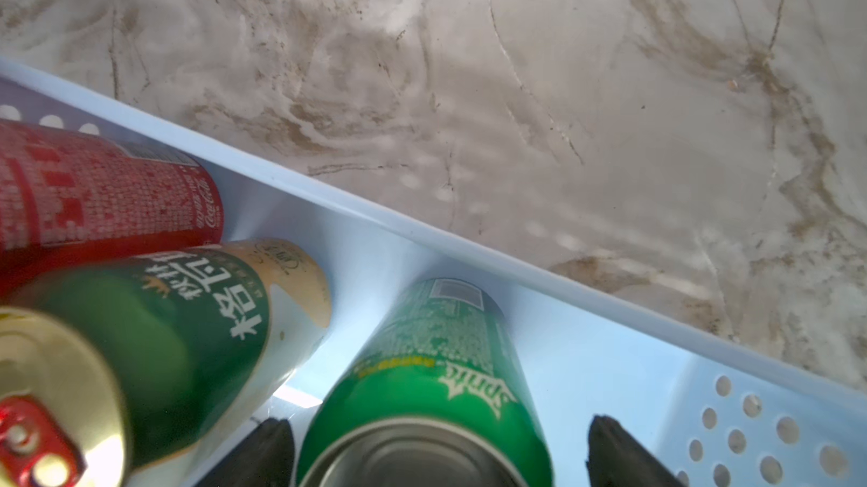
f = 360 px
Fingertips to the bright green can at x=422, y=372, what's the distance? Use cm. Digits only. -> 2.3
